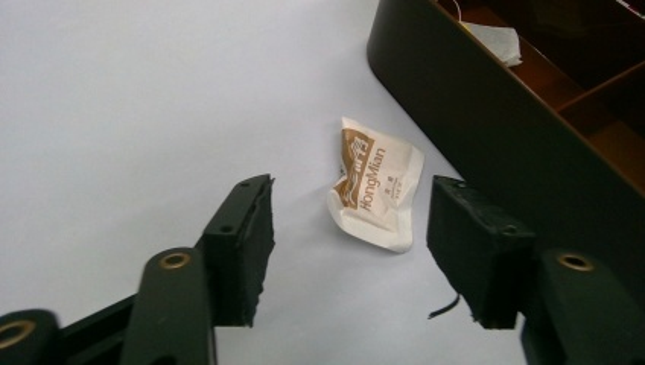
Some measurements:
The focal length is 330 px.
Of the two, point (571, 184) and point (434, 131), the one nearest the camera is point (571, 184).
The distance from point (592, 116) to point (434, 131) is eleven centimetres.
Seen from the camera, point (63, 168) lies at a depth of sixteen centimetres.
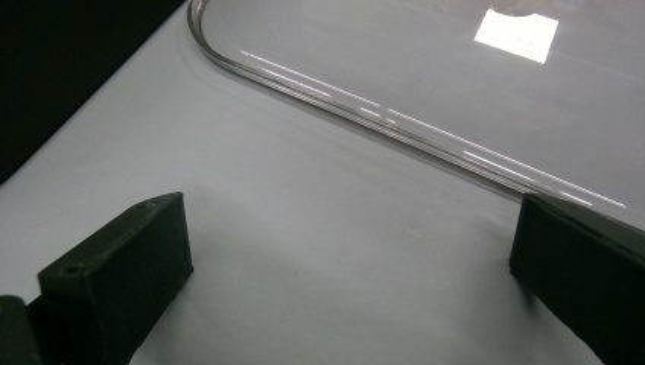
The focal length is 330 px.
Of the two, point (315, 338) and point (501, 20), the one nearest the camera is point (315, 338).
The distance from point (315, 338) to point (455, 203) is eight centimetres.
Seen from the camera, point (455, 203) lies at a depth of fourteen centimetres.
